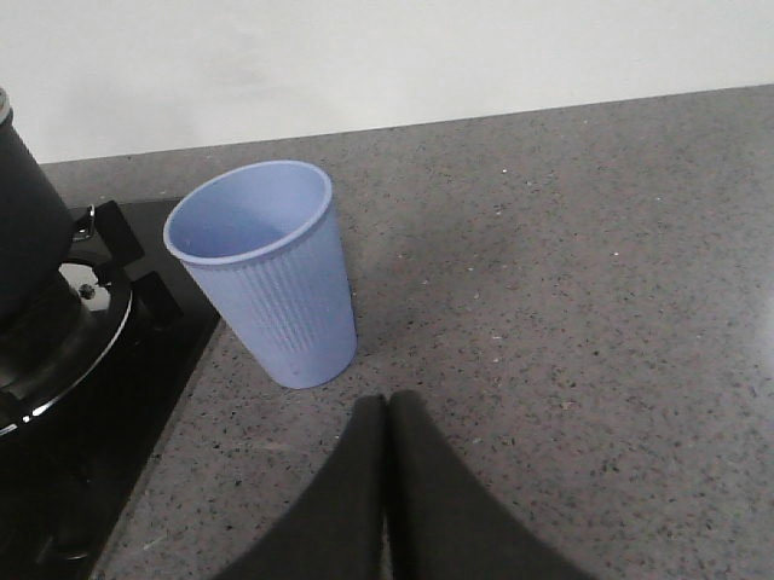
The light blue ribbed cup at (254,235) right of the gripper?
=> nope
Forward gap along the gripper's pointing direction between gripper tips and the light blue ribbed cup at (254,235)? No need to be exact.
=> 22 cm
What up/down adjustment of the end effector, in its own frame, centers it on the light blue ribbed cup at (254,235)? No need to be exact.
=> down by 2 cm
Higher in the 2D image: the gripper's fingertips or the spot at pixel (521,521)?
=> the gripper's fingertips
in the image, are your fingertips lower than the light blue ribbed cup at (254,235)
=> yep
